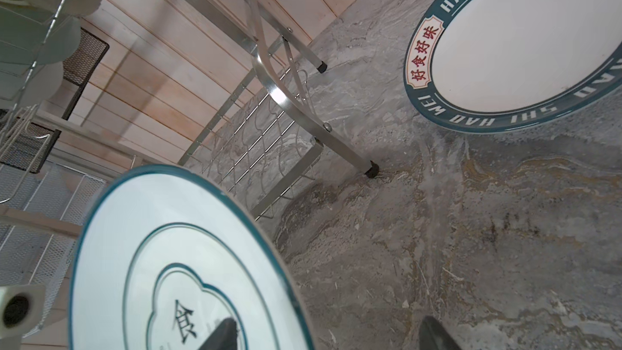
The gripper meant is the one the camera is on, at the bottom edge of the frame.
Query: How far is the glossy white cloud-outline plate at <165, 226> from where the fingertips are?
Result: 0.11 m
